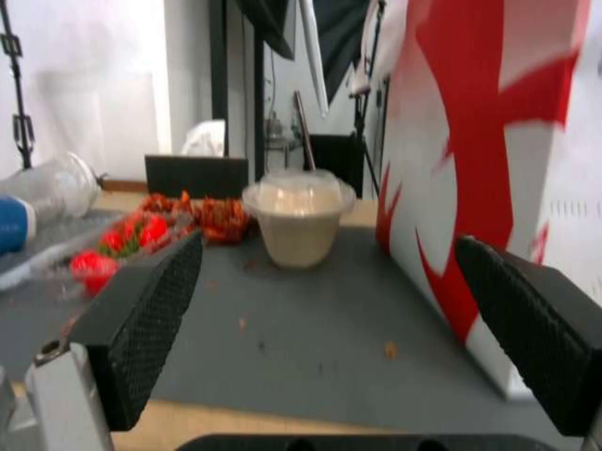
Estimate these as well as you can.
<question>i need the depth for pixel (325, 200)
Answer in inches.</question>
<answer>14.8 inches</answer>
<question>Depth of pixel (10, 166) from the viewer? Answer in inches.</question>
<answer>32.6 inches</answer>
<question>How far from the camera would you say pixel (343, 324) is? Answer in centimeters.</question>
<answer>27.6 centimeters</answer>
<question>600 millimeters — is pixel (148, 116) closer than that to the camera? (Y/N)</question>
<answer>N</answer>
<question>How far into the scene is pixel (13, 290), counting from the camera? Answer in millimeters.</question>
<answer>317 millimeters</answer>
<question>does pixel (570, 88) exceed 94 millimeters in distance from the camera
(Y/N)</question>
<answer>Y</answer>
